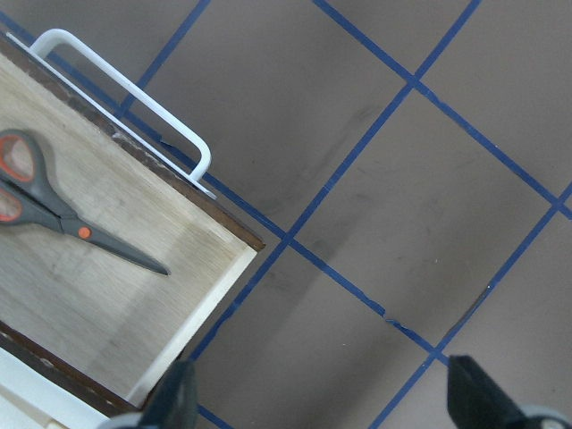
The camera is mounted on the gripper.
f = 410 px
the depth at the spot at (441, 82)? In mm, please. 488 mm.
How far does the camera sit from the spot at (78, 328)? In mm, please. 374 mm.
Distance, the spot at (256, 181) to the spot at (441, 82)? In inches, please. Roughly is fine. 10 in.
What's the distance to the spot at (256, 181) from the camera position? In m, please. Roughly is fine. 0.49 m.
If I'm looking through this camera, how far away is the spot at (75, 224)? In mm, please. 363 mm.
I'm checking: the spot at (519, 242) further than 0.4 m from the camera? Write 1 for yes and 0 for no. 1
